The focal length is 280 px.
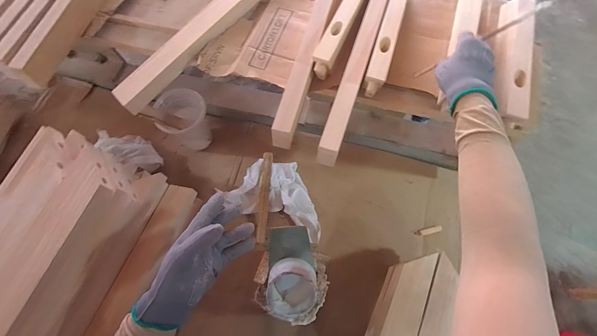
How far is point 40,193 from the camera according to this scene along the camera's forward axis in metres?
0.407

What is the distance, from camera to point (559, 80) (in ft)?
5.384

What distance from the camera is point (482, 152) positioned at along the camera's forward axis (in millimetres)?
313

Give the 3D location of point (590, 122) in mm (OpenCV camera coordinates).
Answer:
(1545, -241, 1479)

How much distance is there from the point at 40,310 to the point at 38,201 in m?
0.150

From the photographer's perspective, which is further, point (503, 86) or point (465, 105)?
point (503, 86)

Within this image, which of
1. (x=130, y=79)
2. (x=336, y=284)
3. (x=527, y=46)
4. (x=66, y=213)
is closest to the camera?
(x=66, y=213)

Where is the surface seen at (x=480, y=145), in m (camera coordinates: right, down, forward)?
(0.208, -0.026, 0.319)

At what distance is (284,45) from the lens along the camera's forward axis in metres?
0.542

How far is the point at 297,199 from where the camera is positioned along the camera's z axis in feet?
2.249

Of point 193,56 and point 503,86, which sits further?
point 193,56

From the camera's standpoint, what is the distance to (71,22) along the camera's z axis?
56.5 cm

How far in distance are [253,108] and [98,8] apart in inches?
15.72

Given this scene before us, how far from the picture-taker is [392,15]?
481mm

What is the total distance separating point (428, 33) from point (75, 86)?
0.998 meters

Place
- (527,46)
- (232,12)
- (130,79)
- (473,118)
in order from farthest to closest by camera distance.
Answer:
(232,12) → (130,79) → (527,46) → (473,118)

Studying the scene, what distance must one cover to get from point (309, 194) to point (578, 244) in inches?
60.76

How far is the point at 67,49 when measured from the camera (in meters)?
0.575

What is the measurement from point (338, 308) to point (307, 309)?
7.63 inches

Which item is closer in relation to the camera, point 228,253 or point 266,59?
point 228,253

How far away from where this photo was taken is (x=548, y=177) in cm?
149.0

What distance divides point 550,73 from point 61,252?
8.132ft

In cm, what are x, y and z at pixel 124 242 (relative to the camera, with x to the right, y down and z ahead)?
(-29.8, 12.8, 47.8)
